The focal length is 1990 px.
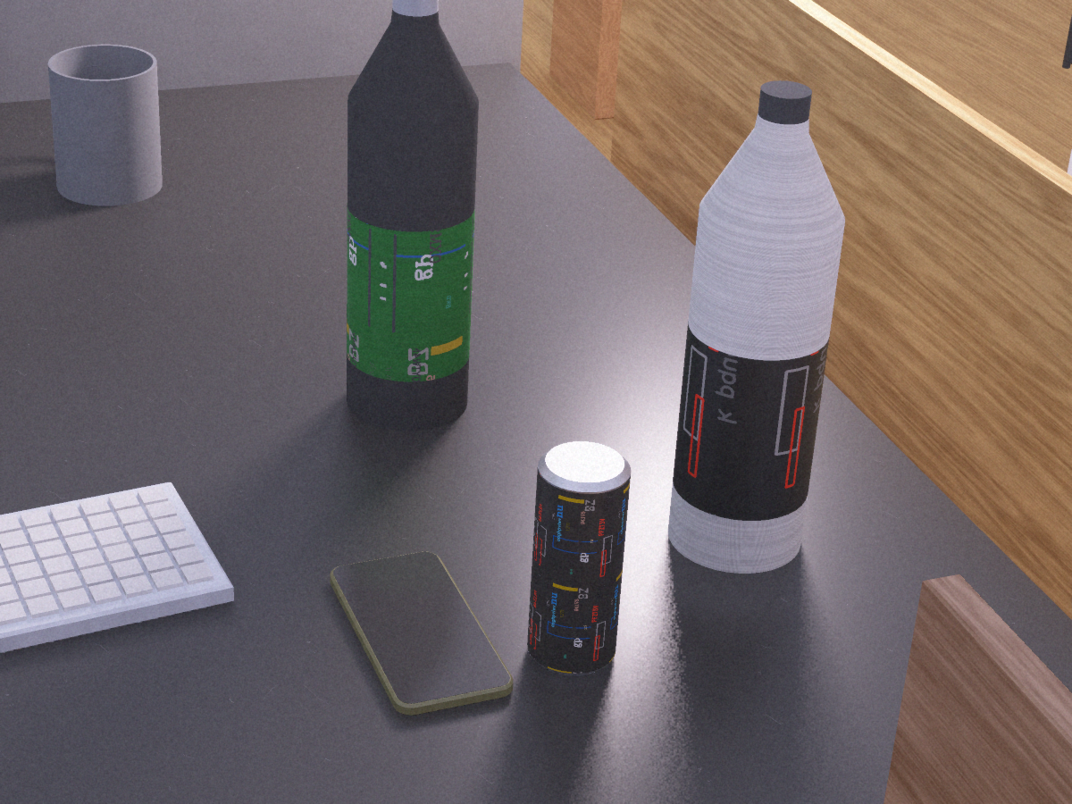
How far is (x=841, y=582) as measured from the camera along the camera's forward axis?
4.184 ft

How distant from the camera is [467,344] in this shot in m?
1.42

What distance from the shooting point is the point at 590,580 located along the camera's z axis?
113.8cm

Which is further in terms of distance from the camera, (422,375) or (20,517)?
(422,375)

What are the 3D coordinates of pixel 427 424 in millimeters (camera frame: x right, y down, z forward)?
(-77, 16, 1416)

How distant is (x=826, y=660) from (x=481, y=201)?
27.57 inches

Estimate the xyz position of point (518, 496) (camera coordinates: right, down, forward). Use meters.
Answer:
(-0.012, 0.064, 1.347)

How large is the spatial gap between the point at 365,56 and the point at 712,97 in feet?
1.18

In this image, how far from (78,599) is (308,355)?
1.206 feet

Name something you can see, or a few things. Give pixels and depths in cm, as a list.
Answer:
- mug [105, 124]: 169.0 cm

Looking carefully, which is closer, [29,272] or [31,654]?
[31,654]

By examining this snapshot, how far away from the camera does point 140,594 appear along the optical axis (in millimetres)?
1201

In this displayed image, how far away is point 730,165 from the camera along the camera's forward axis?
1188 mm

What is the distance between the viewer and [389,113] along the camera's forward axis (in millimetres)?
1303

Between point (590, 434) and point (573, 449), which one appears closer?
point (573, 449)

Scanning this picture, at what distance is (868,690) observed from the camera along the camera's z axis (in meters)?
1.18

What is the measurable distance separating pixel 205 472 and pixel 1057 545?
2.075 feet

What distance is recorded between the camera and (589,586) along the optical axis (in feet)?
3.74
